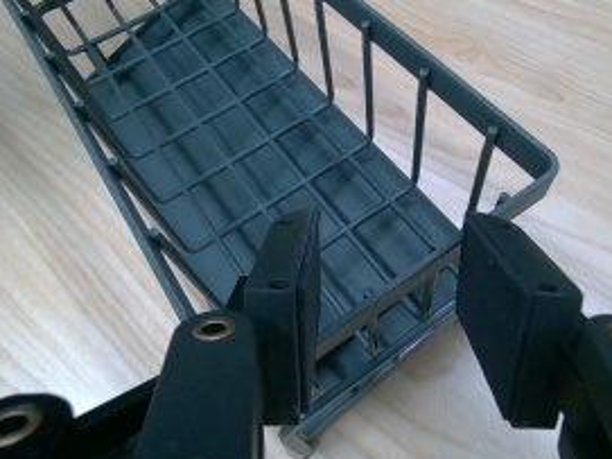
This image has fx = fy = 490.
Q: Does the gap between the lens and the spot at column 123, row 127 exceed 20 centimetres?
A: Yes
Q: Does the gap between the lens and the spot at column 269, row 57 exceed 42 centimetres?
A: No
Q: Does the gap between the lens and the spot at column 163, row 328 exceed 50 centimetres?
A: No
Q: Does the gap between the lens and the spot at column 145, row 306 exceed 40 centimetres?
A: No
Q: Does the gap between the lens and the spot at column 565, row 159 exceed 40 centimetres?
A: No
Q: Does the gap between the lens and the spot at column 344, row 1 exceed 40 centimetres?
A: No
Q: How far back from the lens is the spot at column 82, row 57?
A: Maybe 32.0 centimetres.
